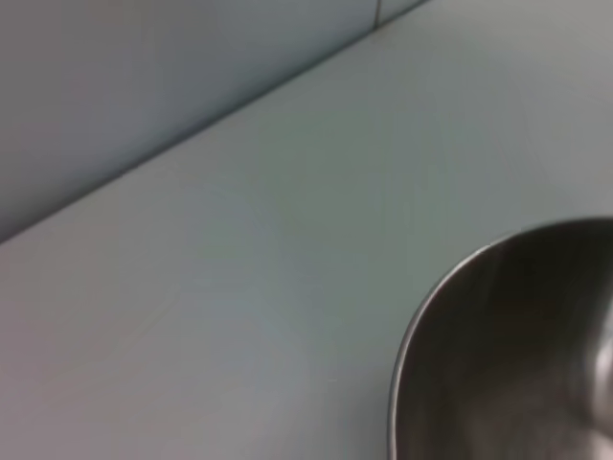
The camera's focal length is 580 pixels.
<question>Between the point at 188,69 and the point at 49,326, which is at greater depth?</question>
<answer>the point at 188,69</answer>
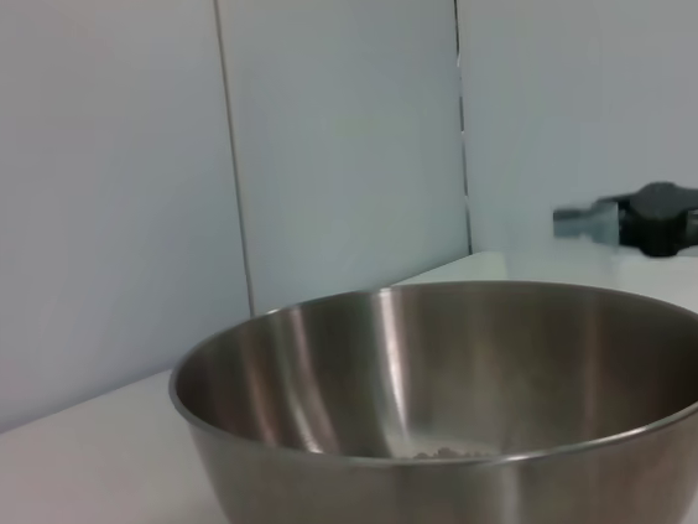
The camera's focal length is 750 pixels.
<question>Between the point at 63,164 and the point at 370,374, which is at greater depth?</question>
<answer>the point at 63,164</answer>
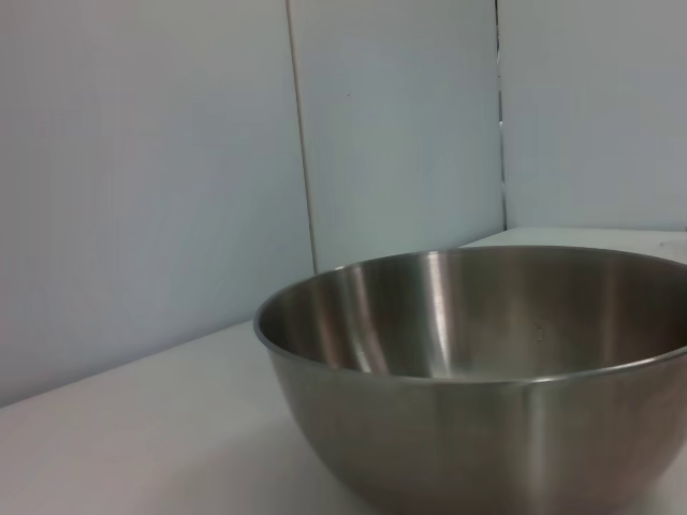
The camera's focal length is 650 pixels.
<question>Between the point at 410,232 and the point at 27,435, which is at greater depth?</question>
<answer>the point at 410,232</answer>
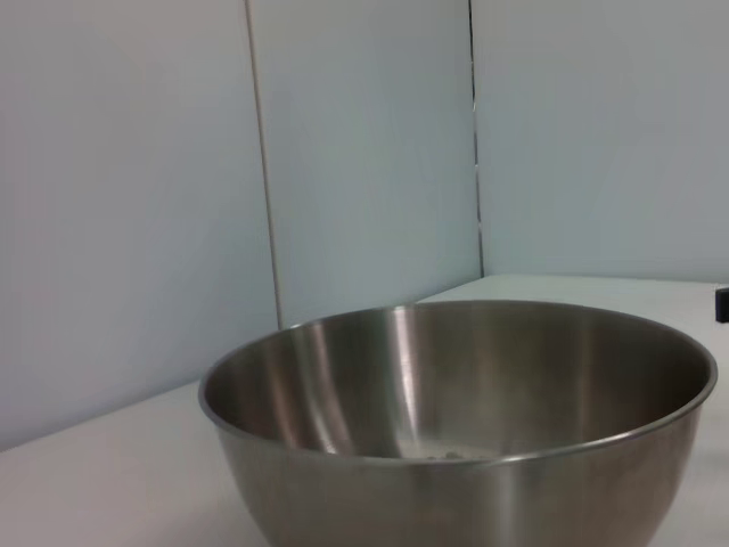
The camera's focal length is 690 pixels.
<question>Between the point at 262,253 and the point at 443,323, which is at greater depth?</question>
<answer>the point at 262,253</answer>
